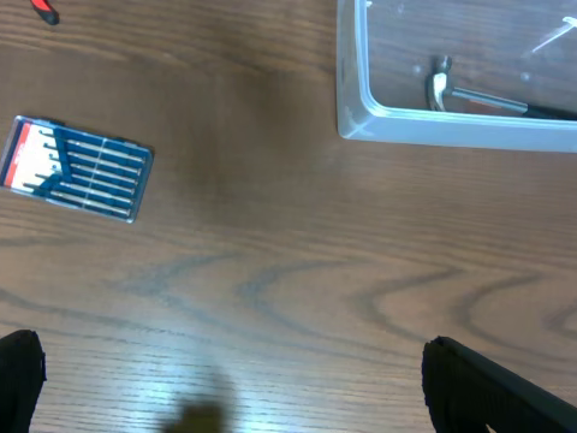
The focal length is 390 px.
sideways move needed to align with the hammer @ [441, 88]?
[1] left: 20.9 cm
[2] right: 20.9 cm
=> [2] right: 20.9 cm
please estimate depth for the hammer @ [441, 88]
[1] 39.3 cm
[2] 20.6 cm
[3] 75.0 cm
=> [1] 39.3 cm
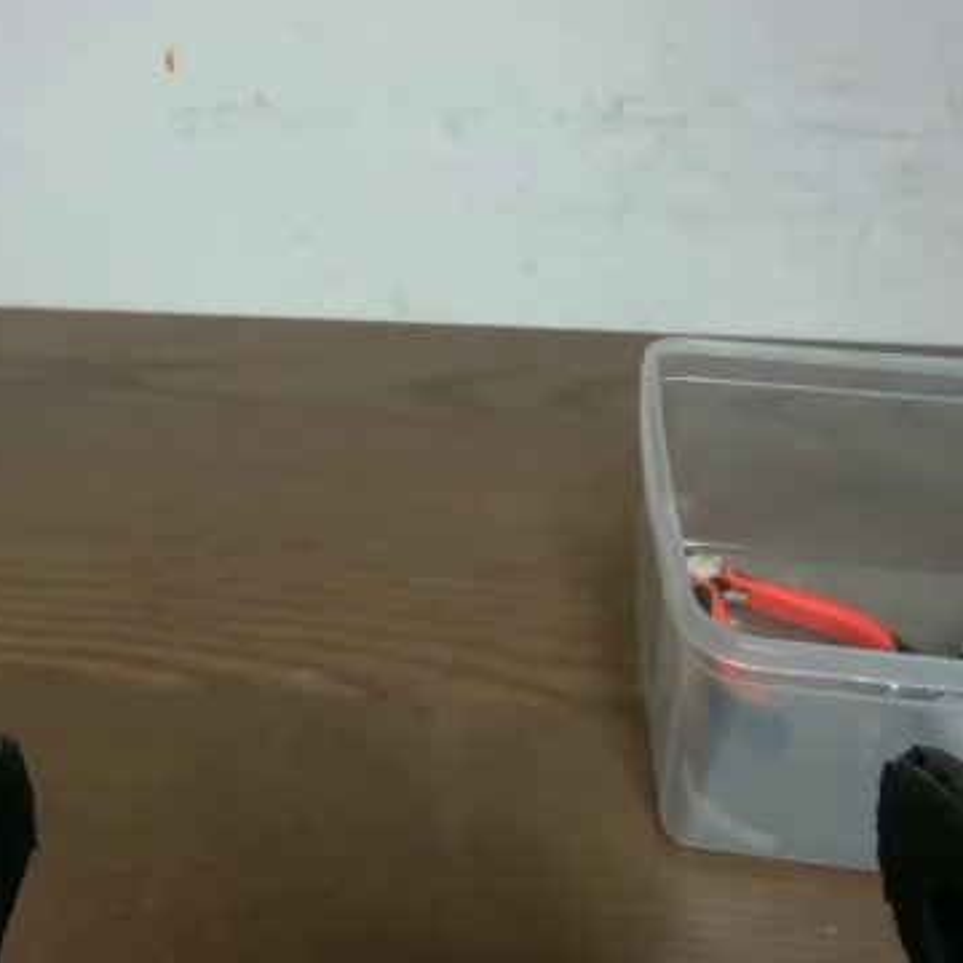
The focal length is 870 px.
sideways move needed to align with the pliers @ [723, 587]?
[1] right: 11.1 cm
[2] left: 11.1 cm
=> [1] right: 11.1 cm
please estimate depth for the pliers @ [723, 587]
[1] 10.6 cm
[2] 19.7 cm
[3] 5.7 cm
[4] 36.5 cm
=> [4] 36.5 cm
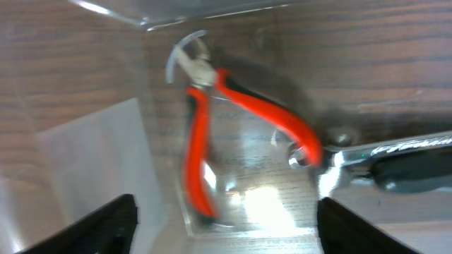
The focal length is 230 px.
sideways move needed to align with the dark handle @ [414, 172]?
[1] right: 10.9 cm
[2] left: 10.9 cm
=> [1] right: 10.9 cm
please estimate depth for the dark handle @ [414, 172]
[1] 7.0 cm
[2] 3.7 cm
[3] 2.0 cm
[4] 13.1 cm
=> [4] 13.1 cm
